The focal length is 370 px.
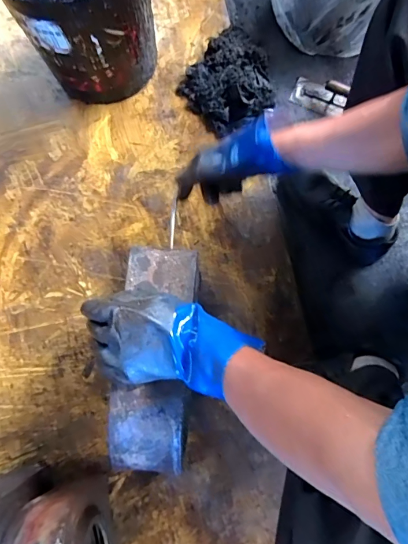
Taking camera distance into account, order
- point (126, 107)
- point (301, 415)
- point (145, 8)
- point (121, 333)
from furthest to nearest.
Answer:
point (126, 107) > point (145, 8) > point (121, 333) > point (301, 415)

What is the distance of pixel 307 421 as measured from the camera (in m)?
0.270

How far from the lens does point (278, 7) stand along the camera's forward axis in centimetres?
80.0

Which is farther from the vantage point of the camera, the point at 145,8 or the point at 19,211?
the point at 19,211

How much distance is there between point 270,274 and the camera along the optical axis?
79.9 cm

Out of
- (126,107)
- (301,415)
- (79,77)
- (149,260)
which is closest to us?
(301,415)

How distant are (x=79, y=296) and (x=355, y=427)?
2.178 ft

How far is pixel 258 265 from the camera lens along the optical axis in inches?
31.55

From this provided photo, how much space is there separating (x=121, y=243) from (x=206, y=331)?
455mm

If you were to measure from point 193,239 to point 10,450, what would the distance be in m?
0.554

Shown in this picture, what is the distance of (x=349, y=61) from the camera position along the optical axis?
0.868 m

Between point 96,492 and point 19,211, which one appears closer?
point 96,492

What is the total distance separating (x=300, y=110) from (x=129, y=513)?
93.2cm

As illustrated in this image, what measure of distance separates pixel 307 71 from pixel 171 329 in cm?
78.6

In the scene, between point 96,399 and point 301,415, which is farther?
point 96,399

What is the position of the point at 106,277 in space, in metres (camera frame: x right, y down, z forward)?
(-0.212, 0.007, 0.805)

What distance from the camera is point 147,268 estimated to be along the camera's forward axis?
0.513 meters

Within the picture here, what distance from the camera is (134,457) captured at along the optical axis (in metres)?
0.511

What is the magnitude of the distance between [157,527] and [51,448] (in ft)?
0.819

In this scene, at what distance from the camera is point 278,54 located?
86.2 centimetres

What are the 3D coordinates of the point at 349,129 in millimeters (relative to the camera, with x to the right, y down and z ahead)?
(184, -182, 450)

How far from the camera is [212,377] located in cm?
39.4

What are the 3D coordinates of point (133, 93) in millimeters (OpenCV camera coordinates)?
(-172, -439, 863)
